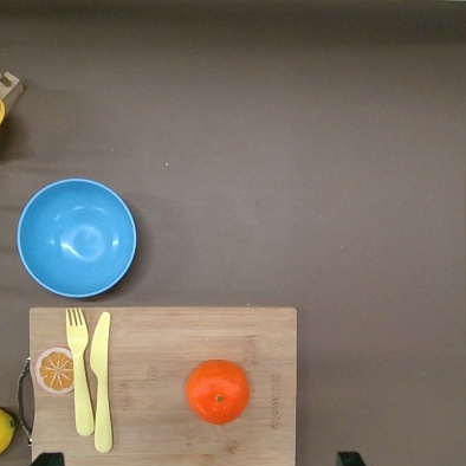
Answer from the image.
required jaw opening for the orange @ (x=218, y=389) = 7.3 cm
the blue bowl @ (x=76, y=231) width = 13.4 cm
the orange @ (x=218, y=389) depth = 51.5 cm
